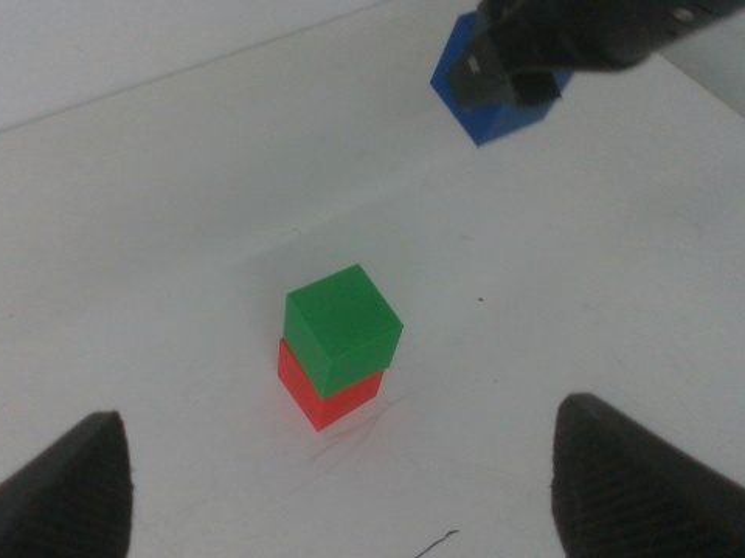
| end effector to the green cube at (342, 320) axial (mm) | 257 |
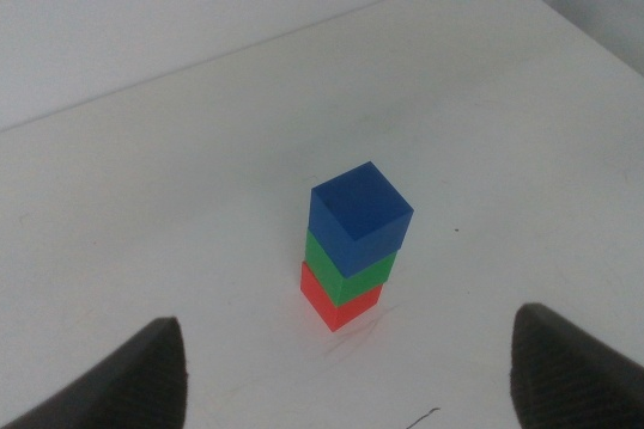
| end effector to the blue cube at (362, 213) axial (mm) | 229 |
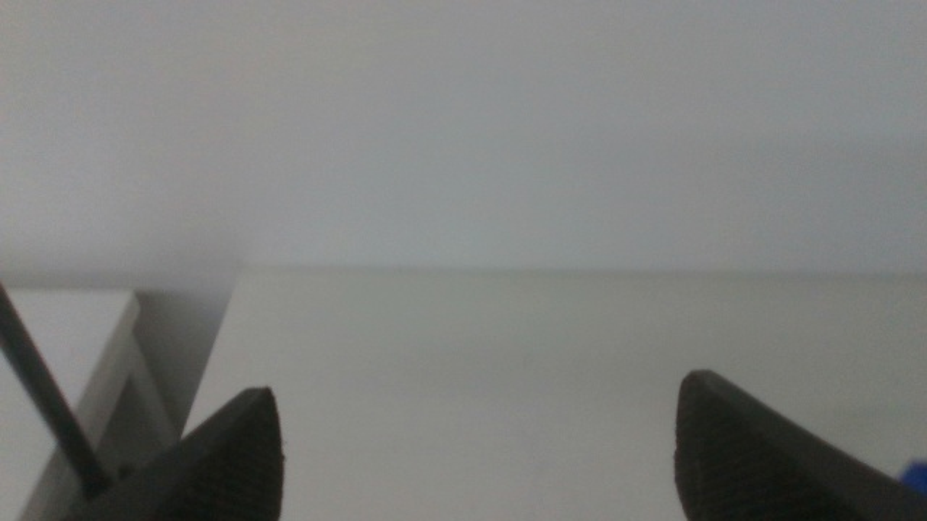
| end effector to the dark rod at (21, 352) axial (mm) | 282 |
